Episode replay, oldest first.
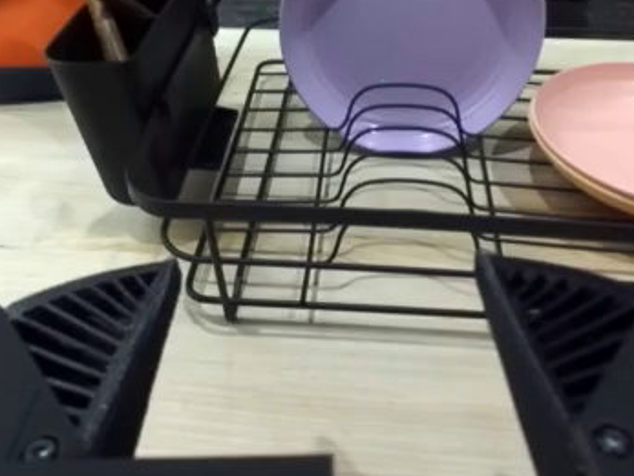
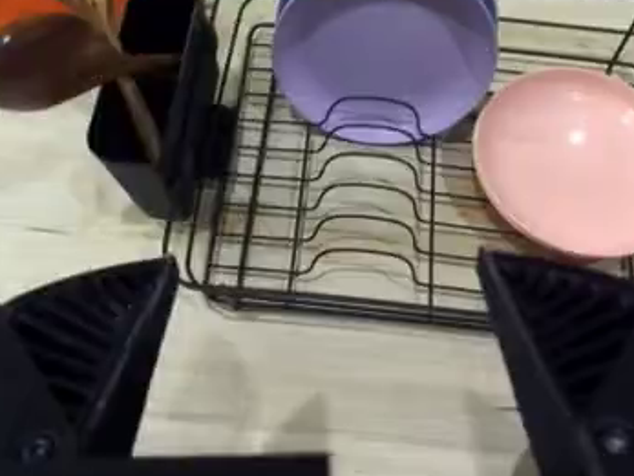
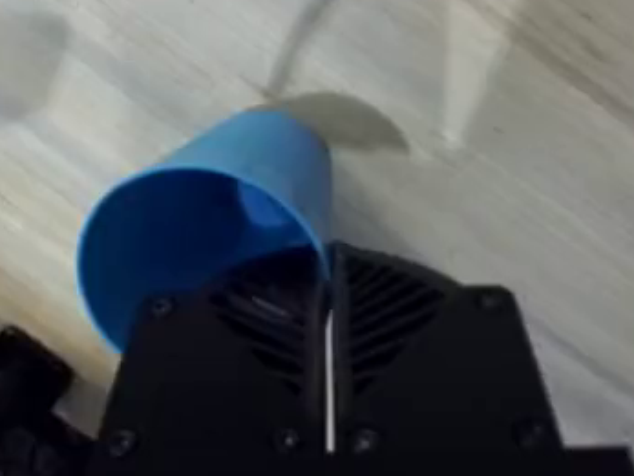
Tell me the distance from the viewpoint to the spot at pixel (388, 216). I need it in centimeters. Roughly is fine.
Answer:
29 cm
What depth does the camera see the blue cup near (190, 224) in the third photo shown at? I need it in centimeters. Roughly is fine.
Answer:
23 cm
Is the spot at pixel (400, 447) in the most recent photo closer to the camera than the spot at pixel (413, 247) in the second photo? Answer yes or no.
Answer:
yes
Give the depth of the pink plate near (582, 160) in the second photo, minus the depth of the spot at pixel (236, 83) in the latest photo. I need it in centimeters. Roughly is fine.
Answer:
28 cm
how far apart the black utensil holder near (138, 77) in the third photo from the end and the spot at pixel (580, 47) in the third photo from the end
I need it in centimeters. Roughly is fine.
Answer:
45 cm
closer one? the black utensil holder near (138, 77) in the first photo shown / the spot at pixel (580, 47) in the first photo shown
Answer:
the black utensil holder near (138, 77) in the first photo shown
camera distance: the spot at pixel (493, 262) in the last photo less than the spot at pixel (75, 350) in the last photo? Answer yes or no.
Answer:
yes
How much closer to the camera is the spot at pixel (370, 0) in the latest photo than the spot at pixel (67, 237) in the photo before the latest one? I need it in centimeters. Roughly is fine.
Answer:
29 cm
